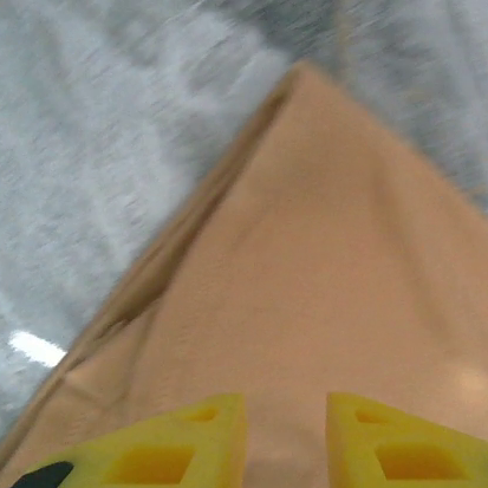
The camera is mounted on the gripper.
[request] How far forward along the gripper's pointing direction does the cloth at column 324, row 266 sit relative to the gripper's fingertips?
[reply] About 6.9 centimeters, forward only.
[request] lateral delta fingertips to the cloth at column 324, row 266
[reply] About 1.3 centimeters right, I think.
